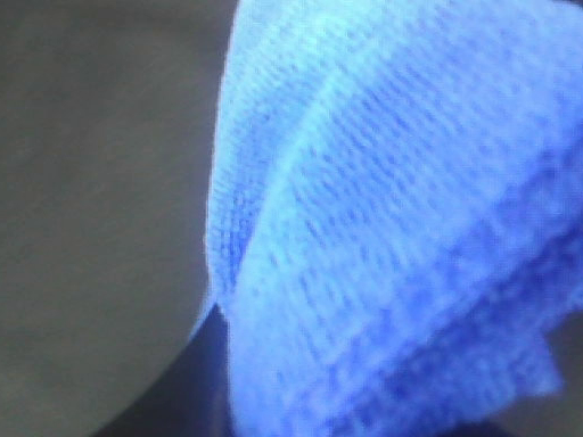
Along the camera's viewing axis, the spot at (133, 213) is 16.6 in out.
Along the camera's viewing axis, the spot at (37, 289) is 17.2 in out.
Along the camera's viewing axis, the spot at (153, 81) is 16.8 in out.
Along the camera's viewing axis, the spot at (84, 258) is 16.9 in out.
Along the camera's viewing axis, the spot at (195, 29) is 16.5 in out.
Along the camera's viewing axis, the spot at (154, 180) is 16.5 in out.
